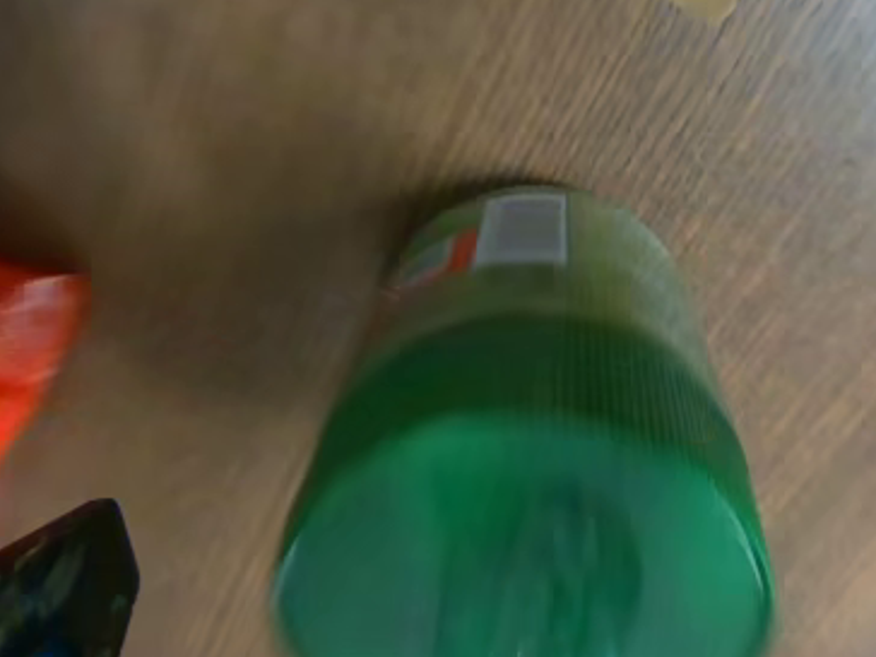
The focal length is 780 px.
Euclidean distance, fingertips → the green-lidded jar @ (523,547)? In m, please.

0.003 meters

